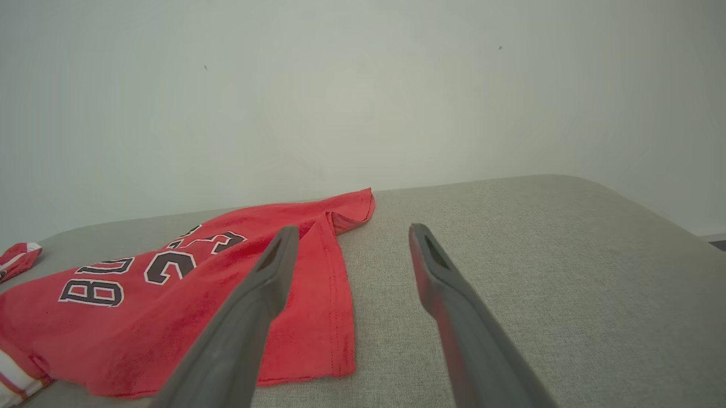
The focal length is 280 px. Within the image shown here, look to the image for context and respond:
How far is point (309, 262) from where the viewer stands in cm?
28.8

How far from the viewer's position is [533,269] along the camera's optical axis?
25.9 cm

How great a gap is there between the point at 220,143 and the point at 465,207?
0.55 metres

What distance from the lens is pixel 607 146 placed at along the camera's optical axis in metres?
0.59

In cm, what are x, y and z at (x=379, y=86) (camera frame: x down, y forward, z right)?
(-28.4, 55.7, 2.5)

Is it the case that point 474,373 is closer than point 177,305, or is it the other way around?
point 474,373

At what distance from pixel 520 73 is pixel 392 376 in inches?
23.70

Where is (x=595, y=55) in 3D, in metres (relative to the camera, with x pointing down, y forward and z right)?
(-0.332, 0.514, 0.440)

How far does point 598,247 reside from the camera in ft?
0.91

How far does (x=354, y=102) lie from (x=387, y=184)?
0.19 meters

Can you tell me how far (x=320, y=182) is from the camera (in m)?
0.65

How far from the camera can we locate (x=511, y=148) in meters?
0.60

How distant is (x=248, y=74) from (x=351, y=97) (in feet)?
0.70

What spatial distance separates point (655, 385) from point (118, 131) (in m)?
0.93

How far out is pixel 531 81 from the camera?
54.2cm

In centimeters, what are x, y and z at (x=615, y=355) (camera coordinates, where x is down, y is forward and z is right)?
(8.8, 18.3, 16.9)

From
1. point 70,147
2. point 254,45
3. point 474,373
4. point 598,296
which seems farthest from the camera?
point 70,147

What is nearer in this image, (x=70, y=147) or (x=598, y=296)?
(x=598, y=296)

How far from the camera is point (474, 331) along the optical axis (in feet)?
0.22

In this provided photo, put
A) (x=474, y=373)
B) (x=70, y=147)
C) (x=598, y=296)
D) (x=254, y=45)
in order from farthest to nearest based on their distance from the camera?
(x=70, y=147)
(x=254, y=45)
(x=598, y=296)
(x=474, y=373)

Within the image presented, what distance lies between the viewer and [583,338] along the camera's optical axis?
19.7 centimetres

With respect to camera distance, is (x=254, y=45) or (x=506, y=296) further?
(x=254, y=45)

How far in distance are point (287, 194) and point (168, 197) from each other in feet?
1.01
